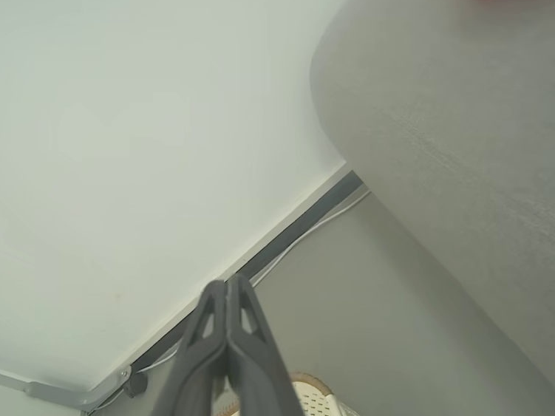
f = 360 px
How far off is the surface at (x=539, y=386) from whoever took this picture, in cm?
42.9 centimeters
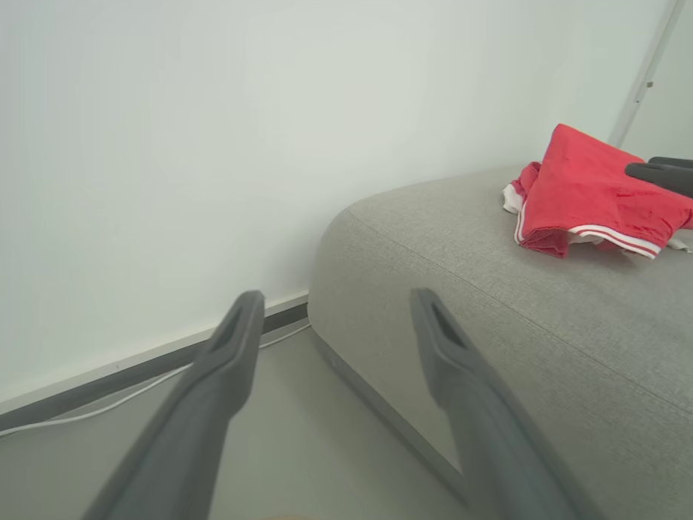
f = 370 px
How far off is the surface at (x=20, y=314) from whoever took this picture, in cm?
48.9 centimeters
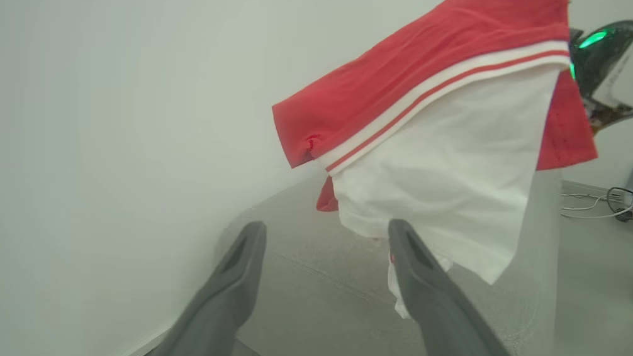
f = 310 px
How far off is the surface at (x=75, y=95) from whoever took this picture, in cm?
49.4 centimeters
